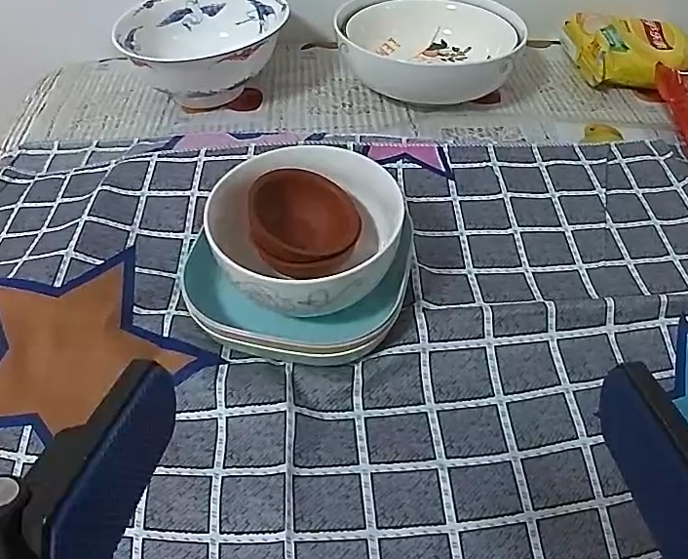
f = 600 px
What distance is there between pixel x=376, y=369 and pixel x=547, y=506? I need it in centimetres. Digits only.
13.0
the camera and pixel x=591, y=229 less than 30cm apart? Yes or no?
No.
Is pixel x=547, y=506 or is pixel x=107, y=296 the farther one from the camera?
pixel x=107, y=296
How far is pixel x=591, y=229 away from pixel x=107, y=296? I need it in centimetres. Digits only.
36.5
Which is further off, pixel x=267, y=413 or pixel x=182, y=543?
pixel x=267, y=413
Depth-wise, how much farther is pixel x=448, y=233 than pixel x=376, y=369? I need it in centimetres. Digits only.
8.7
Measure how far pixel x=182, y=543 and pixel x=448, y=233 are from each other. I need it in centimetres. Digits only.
28.9
